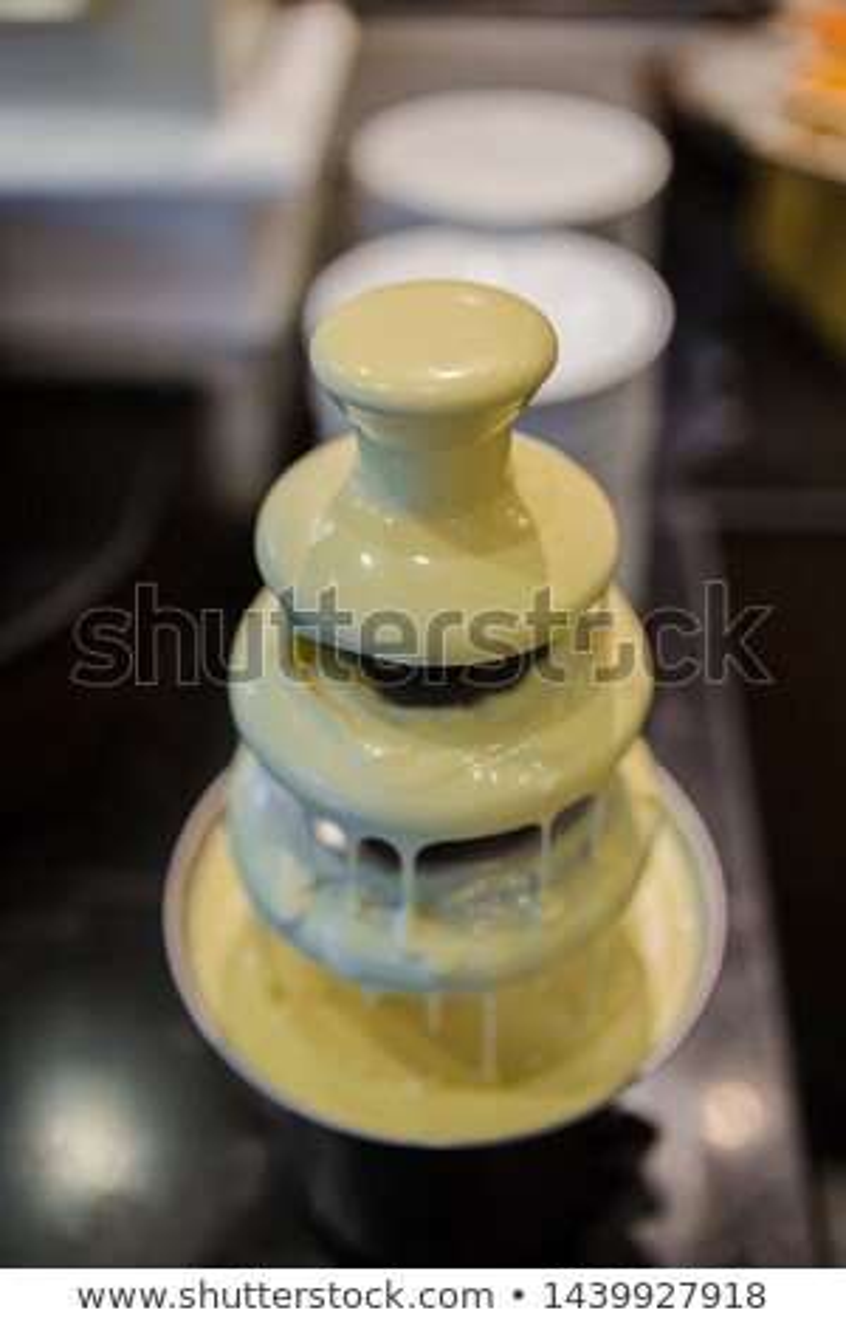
Relative to the camera, the point at (666, 948) sits at a depth of 985 mm.
For the point at (311, 911) versus the point at (7, 841), the deeper object is the point at (7, 841).
The estimated depth of the chocolate fountain near (438, 782) from the camera is 838 mm.
